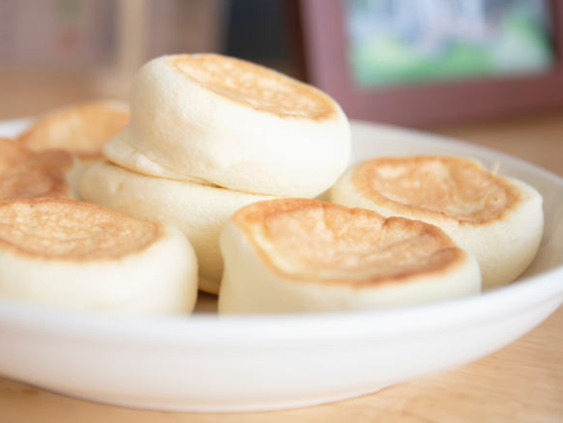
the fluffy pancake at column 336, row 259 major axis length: 73 mm.
